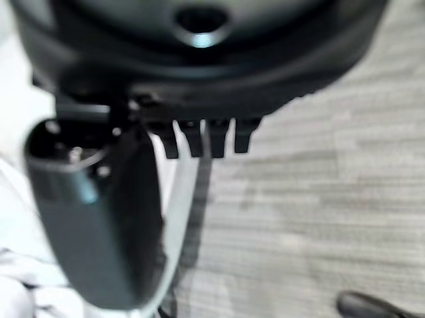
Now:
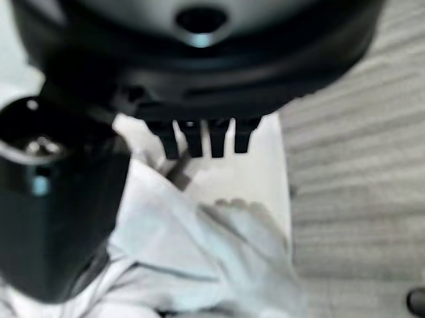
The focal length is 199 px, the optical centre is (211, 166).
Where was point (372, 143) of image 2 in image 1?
[282, 171]
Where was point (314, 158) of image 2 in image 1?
[238, 173]
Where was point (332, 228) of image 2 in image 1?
[232, 235]
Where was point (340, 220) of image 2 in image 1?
[239, 230]
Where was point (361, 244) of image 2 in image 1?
[248, 252]
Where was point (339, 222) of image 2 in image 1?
[239, 231]
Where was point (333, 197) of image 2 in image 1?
[240, 210]
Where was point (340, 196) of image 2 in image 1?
[246, 210]
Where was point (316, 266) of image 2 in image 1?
[212, 263]
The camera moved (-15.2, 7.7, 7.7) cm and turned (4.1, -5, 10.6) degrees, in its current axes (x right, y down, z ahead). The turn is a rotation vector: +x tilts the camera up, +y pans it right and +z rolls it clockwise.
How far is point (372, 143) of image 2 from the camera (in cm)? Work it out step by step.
Same point in image 1: (282, 171)
Lens distortion: small
Without the rotation = (282, 171) rotated by (-4.1, 5, -10.6) degrees = (303, 170)
Shift in x = 303 - 372 = -69 px
Pixels from centre = 303 - 211 = 92 px
Depth = (focal length * move right - pixels from centre * move ahead) / shift = (199 * (-15.2) - 92 * 7.7) / (-69) = (-3024.8 - 708.4) / (-69) = -3733.2 / (-69) = 54.1 cm
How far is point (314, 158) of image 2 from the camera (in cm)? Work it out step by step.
Same point in image 1: (238, 173)
Lens distortion: small
Without the rotation = (238, 173) rotated by (-4.1, 5, -10.6) degrees = (258, 181)
Shift in x = 258 - 314 = -56 px
Pixels from centre = 258 - 211 = 47 px
Depth = (focal length * move right - pixels from centre * move ahead) / shift = (199 * (-15.2) - 47 * 7.7) / (-56) = (-3024.8 - 361.9) / (-56) = -3386.7 / (-56) = 60.5 cm
